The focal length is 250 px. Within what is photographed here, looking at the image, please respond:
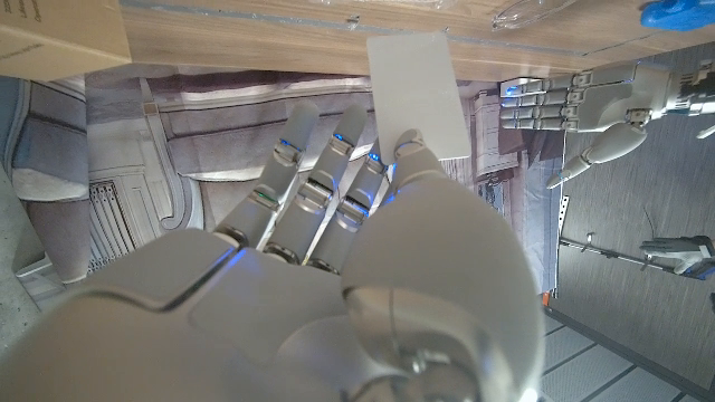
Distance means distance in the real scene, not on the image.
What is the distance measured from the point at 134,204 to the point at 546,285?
1500 millimetres

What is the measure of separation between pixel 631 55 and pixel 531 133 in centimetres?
34.1

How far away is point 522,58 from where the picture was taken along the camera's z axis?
60.9 cm

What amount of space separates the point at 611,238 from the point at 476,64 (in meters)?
1.75

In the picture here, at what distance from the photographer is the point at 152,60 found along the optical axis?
0.49 meters

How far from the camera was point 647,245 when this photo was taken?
144.5 cm

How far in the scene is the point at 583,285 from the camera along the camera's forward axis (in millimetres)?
1778

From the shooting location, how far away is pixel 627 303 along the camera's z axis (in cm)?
156.6

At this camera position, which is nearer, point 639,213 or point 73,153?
point 73,153

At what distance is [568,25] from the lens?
43.3 cm

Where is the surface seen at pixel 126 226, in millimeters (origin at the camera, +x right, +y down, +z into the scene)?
(-496, 39, 544)

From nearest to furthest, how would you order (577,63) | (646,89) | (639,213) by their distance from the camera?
(646,89), (577,63), (639,213)

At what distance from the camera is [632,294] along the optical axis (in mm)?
1538

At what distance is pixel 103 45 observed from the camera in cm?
22.6

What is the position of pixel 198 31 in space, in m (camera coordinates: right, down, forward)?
(-0.242, -0.253, 0.388)

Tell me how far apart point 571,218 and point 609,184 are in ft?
1.00

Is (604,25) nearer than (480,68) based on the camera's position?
Yes

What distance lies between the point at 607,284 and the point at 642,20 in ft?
6.35

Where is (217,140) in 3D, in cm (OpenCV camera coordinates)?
(-32.4, -14.8, 59.3)

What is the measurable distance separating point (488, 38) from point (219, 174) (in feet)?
2.11

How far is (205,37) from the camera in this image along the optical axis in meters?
0.41

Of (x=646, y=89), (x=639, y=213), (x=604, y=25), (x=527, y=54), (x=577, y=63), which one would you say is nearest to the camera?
(x=646, y=89)

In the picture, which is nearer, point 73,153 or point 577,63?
point 73,153
